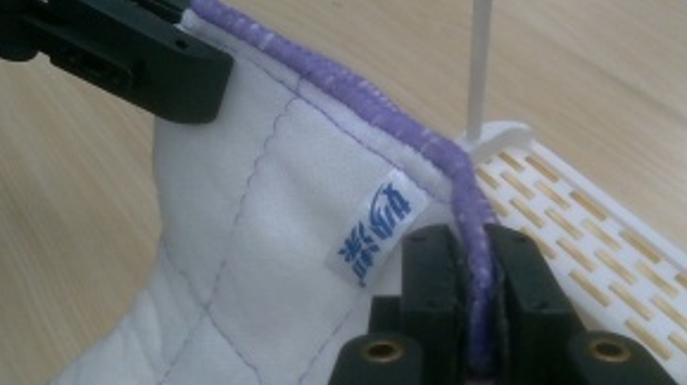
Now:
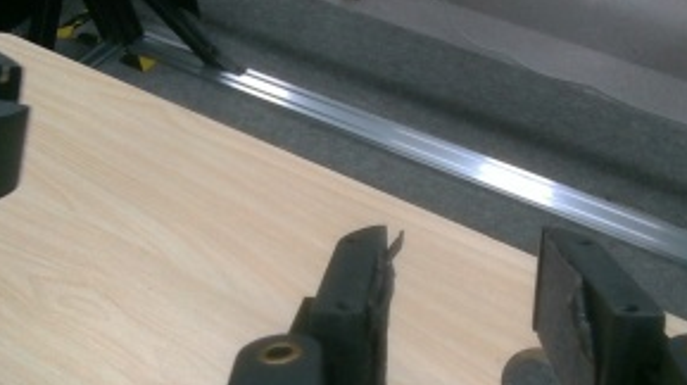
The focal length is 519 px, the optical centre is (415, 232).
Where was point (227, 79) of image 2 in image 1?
hidden
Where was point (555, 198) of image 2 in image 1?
out of view
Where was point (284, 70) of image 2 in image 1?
hidden
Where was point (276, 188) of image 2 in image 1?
[631, 1]
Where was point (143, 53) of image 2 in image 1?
out of view
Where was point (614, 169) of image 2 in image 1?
out of view
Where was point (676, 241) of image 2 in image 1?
out of view
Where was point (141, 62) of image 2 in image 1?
out of view
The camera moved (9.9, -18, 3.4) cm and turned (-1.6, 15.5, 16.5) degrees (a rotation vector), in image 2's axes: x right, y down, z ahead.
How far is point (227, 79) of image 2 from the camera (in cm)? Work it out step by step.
Match in image 1: hidden, so can't triangulate
Depth by eye ≈ 133.8 cm
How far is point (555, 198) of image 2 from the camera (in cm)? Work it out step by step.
Match in image 1: out of view, so can't triangulate
Depth by eye ≈ 117.9 cm
